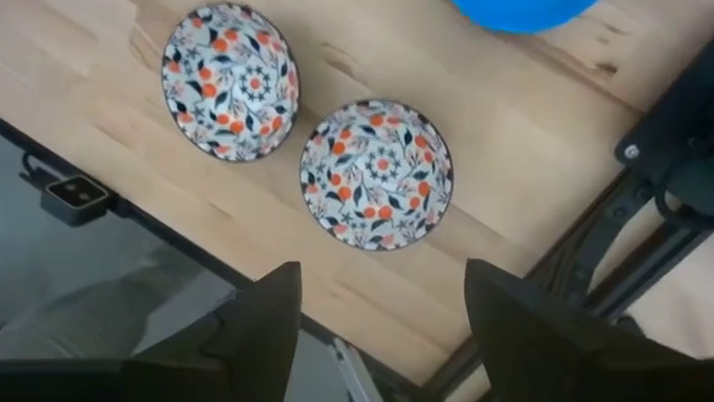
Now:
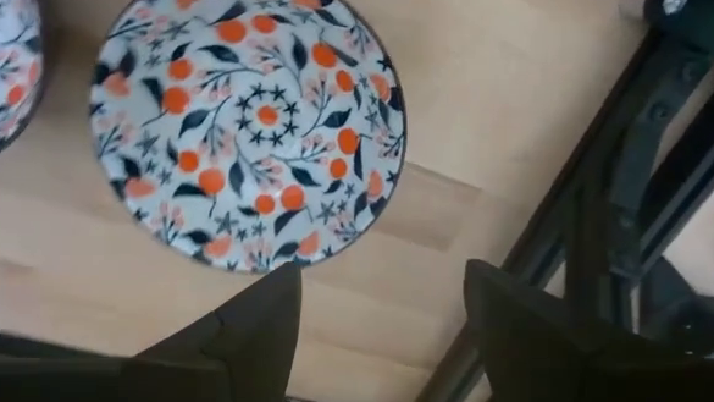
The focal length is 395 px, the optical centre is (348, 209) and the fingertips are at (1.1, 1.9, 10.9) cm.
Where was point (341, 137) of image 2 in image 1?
[420, 185]
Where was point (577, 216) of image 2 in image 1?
[557, 265]
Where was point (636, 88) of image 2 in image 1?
[611, 196]
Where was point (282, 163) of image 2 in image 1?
[384, 192]
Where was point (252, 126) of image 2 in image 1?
[373, 168]
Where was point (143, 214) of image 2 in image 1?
[310, 202]
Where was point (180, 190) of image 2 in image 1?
[328, 194]
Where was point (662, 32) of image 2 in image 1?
[631, 167]
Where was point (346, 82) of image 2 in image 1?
[429, 157]
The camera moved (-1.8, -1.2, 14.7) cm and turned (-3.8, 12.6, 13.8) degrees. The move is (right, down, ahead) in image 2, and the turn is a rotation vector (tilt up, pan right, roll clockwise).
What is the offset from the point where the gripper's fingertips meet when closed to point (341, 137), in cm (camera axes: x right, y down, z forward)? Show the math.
Match in image 1: (420, 185)
Lens distortion: small, but the point shifts too little to triangulate reliably
Estimated depth: about 18.8 cm
Right of the camera = (x - centre x) * depth / focal length = (341 - 348) * 18.8 / 395 = -0.3 cm
Down from the camera = (y - centre y) * depth / focal length = (137 - 209) * 18.8 / 395 = -3.4 cm
From the fingertips = (right, down, depth) - fingertips = (-0.3, -3.4, 18.8) - (1.1, 1.9, 10.9) = (-1.4, -5.3, 7.9) cm
Is that point where the fingertips would close? no
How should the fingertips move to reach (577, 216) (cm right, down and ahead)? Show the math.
Match in image 1: (557, 265)
Lens distortion: small
Without the rotation = (557, 265) rotated by (3.8, -12.6, -13.8) degrees = (460, 198)
Shift in x = 460 - 577 = -117 px
Pixels from centre = 460 - 348 = 112 px
Depth = (focal length * move right - pixels from centre * move ahead) / shift = (395 * (-1.8) - 112 * 14.7) / (-117) = (-711 - 1646.4) / (-117) = -2357.4 / (-117) = 20.1 cm
Right of the camera = (x - centre x) * depth / focal length = (577 - 348) * 20.1 / 395 = 11.7 cm
Down from the camera = (y - centre y) * depth / focal length = (216 - 209) * 20.1 / 395 = 0.4 cm
From the fingertips = (right, down, depth) - fingertips = (11.7, 0.4, 20.1) - (1.1, 1.9, 10.9) = (10.6, -1.5, 9.2) cm
Is that point where the fingertips would close? no
